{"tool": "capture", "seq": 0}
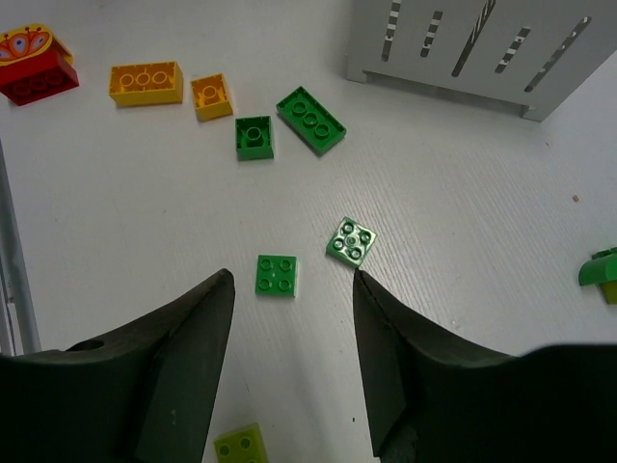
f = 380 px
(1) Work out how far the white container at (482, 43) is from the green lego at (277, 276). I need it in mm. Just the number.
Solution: 240
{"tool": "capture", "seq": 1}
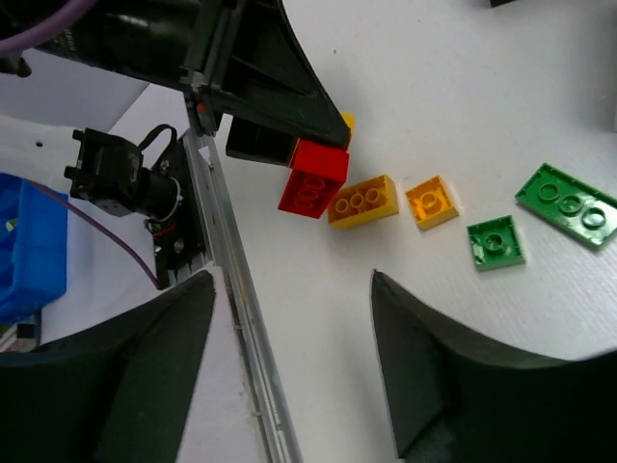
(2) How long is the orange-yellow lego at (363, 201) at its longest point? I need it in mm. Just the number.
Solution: 68
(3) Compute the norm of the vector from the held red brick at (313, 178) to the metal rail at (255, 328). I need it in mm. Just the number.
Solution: 250
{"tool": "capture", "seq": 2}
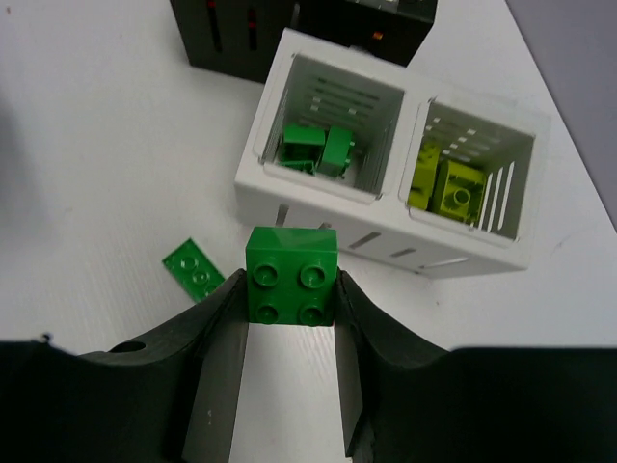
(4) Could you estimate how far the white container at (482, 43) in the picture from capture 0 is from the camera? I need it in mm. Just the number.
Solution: 285
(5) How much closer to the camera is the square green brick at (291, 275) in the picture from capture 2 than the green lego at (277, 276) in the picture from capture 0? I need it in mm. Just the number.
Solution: 171
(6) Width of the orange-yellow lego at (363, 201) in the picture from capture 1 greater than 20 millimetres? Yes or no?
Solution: yes
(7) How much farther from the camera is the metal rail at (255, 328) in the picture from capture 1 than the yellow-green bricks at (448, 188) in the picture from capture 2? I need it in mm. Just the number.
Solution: 120
